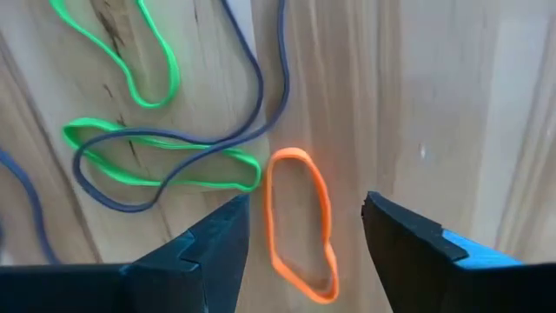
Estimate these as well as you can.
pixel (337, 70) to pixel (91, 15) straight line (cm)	9.0
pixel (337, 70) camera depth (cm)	10.6
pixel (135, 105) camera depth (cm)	11.0
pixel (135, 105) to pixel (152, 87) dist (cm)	1.0
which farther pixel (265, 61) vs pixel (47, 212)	pixel (47, 212)
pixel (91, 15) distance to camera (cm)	9.9
